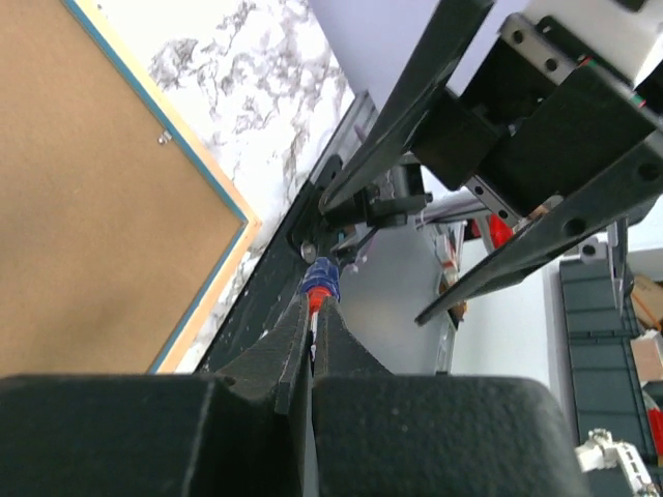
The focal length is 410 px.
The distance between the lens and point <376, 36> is 68.0 cm.
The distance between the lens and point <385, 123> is 19.9 cm.
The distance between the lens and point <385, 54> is 69.9 cm.
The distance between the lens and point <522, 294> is 274.9 cm.
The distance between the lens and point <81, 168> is 29.2 cm.
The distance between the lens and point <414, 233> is 86.9 cm.
